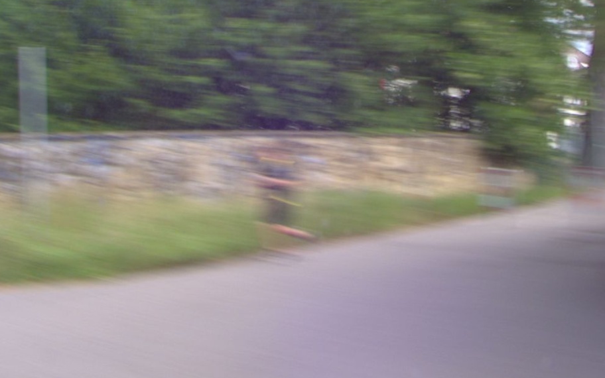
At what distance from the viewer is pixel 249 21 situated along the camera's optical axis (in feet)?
48.1

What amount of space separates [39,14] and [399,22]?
8180 mm

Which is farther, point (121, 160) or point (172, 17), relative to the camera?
point (172, 17)

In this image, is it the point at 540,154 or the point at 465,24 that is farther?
the point at 540,154

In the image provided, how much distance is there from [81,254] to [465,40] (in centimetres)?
1367

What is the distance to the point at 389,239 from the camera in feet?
33.6

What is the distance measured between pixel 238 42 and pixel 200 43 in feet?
3.06

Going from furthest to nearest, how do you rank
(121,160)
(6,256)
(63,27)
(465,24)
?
(465,24) → (63,27) → (121,160) → (6,256)

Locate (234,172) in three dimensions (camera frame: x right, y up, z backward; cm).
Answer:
(-145, 36, -1388)

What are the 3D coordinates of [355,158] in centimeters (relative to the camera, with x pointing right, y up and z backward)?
(121, 69, -1493)

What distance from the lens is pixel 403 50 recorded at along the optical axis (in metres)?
16.2

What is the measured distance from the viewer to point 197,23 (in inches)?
539

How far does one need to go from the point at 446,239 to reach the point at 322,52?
307 inches

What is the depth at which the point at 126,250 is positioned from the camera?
326 inches

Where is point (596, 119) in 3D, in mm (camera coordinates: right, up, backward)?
(11721, 2669, -25934)

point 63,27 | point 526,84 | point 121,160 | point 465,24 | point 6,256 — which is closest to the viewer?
point 6,256

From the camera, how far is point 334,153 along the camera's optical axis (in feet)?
48.4

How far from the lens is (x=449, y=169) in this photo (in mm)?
16329

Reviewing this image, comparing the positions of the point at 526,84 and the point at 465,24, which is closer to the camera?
the point at 465,24

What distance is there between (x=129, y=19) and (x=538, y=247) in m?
10.0

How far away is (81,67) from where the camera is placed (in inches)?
548

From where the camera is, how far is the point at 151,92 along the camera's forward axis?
1540 cm

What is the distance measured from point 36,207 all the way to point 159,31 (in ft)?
19.1
